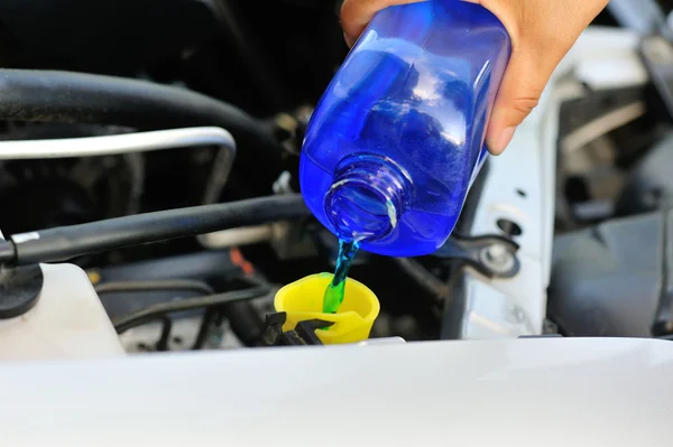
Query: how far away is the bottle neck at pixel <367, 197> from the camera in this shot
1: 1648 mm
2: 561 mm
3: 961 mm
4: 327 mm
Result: 2
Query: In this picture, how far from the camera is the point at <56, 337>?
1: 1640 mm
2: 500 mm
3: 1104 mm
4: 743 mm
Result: 2
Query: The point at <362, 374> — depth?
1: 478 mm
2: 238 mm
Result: 1
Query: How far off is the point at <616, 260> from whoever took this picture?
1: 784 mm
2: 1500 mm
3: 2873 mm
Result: 1
